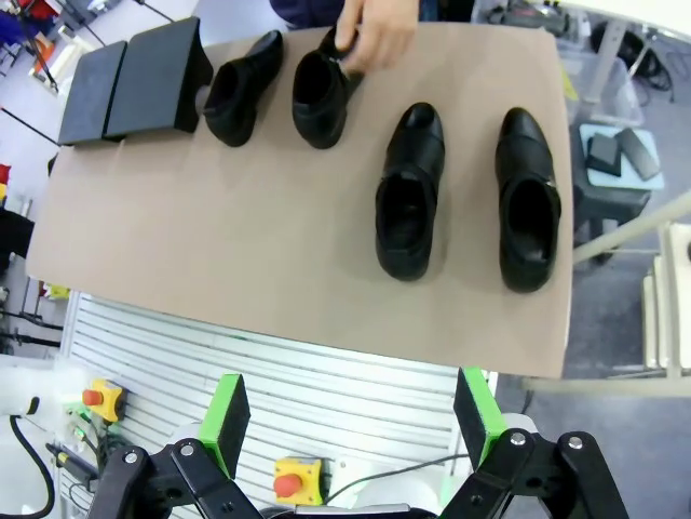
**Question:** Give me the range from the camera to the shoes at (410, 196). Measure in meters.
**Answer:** 0.490

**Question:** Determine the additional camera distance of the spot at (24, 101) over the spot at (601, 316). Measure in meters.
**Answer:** 1.643

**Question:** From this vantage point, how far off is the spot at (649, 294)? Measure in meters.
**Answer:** 1.033

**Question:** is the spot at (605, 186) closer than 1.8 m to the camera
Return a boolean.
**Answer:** True

